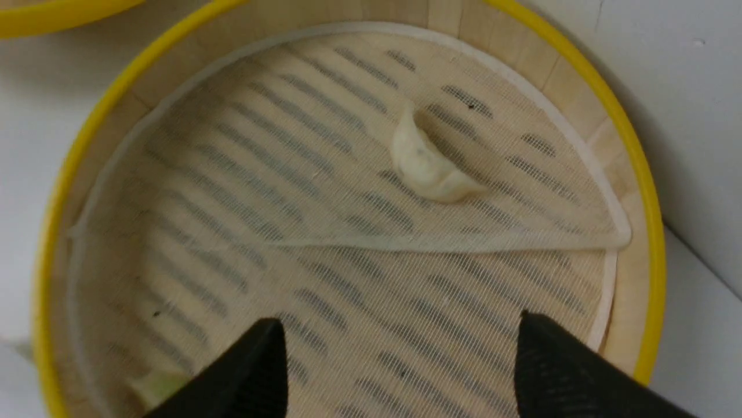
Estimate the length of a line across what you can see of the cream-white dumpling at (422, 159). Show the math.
Physical span ≈ 5.1 cm
Opposite edges: (395, 128), (458, 200)
Apparent span = √((458 - 395)² + (200 - 128)²) = 96 px
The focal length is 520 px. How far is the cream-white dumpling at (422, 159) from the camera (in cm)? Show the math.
Depth = focal length × physical span / apparent span = 520 × 5.1 / 96 = 27.6 cm
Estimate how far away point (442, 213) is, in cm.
27.0
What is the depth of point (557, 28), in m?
0.263
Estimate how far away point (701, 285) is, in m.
0.289
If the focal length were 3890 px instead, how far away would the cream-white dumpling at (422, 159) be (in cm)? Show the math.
Depth = focal length × physical span / apparent span = 3890 × 5.1 / 96 = 206.7 cm
